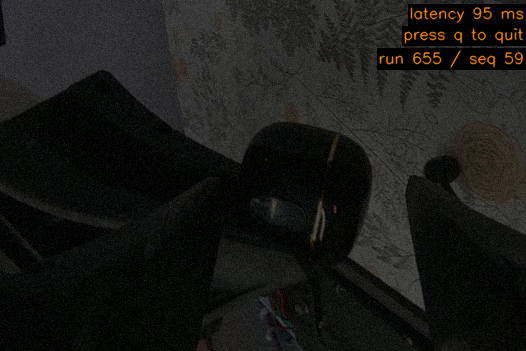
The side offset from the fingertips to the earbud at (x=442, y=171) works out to 6 centimeters to the right.
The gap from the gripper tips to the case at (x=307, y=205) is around 1 centimeter.
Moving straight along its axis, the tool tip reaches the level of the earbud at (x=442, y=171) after 4 centimeters.
